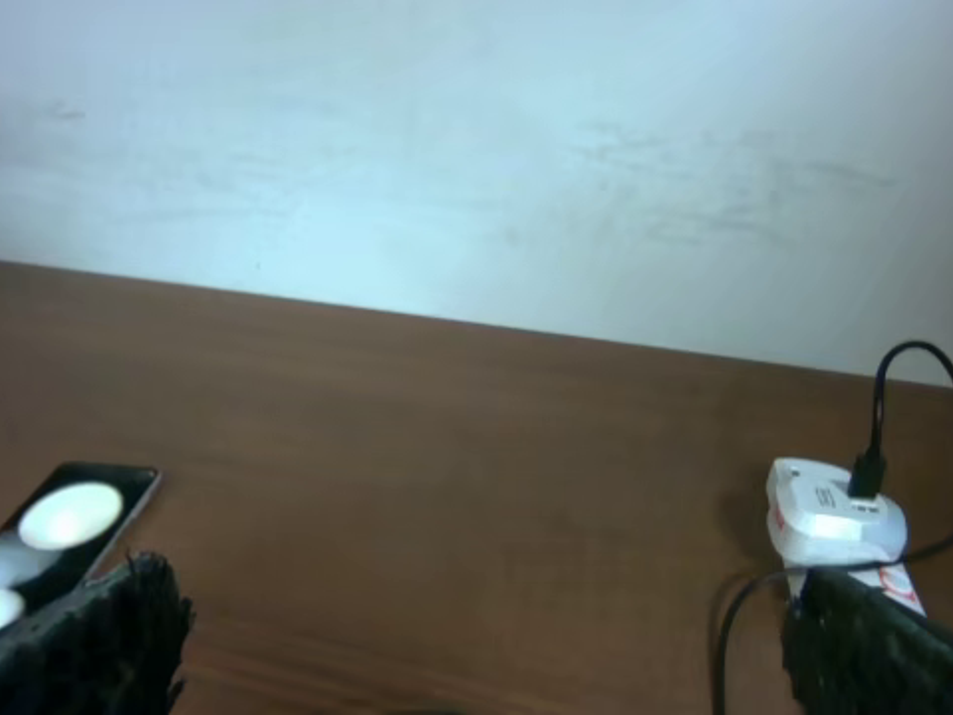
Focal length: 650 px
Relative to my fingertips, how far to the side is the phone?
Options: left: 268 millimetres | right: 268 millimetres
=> left: 268 millimetres
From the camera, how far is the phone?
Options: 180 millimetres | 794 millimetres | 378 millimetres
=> 378 millimetres
